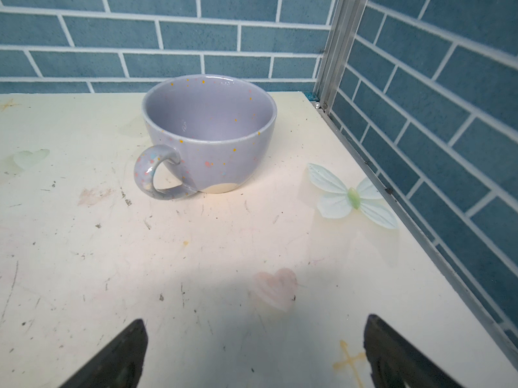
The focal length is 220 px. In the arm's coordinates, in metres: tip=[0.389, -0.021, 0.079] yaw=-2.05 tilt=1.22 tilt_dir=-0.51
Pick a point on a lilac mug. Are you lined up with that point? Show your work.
Lilac mug: pixel (211, 116)
Where the gripper would land if lowered vertically: (242, 361)
Offset right in the picture ≈ -0.043 m
Offset up in the picture ≈ 0.212 m
Picture right, in the arm's axes = (cos(yaw), sin(yaw)) = (cos(-2.05), sin(-2.05)) = (-0.461, -0.887)
Picture up, in the arm's axes = (-sin(yaw), cos(yaw)) = (0.887, -0.461)
Move = offset right * picture right + offset up * picture up = -0.043 * (-0.461, -0.887) + 0.212 * (0.887, -0.461) = (0.208, -0.060) m
Target = tip + move = (0.389, -0.021) + (0.208, -0.060) = (0.597, -0.081) m
Length of the move = sqrt(0.208^2 + (-0.060)^2) = 0.216 m
Lined up (within 0.02 m)? 0.216 >= 0.02, so no
